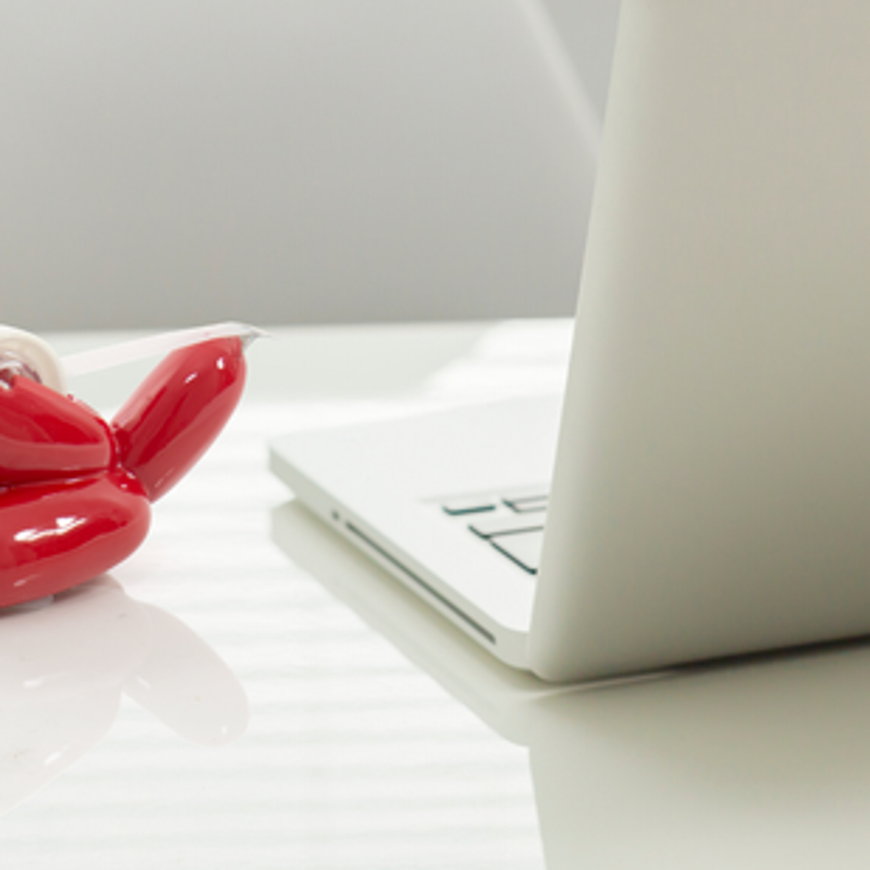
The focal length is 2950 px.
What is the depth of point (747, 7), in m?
0.819
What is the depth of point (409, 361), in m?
1.255
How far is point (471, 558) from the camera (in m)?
0.989
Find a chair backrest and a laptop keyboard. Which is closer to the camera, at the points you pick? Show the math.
Chair backrest: at (223, 99), depth ≈ 157.2 cm
Laptop keyboard: at (505, 522), depth ≈ 102.2 cm
Depths: 102.2 < 157.2
Answer: laptop keyboard
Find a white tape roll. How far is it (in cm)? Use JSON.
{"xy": [12, 353], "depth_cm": 100.7}
